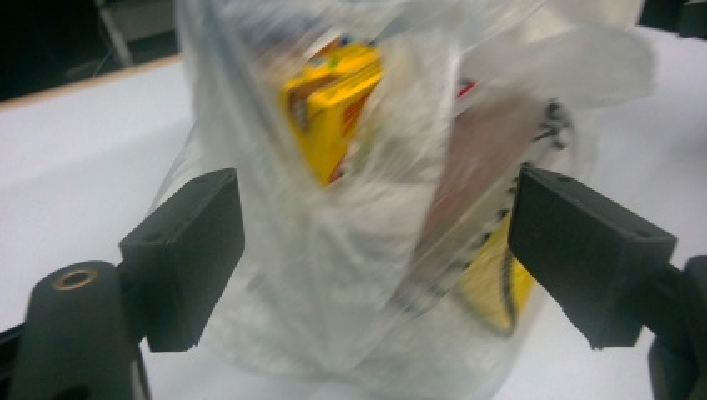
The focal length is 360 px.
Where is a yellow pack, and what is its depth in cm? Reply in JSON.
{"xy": [325, 95], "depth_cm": 16.3}
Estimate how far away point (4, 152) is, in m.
0.305
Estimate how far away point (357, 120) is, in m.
0.170
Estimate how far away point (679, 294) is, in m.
0.064
